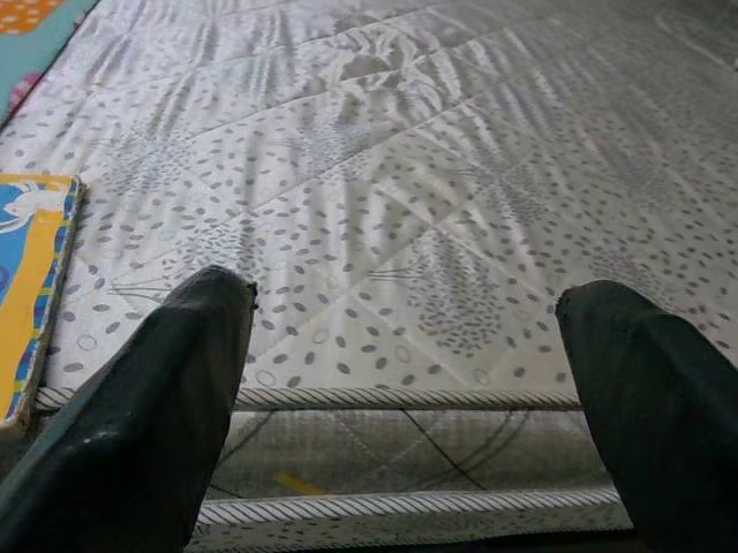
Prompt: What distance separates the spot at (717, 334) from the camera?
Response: 336 mm, roughly.

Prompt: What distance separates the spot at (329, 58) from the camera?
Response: 521 mm, roughly.

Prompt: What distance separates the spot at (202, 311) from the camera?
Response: 76 mm, roughly.

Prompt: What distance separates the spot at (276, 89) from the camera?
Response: 455 mm, roughly.

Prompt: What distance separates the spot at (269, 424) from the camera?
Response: 242 mm, roughly.

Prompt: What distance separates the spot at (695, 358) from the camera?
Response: 67 mm, roughly.

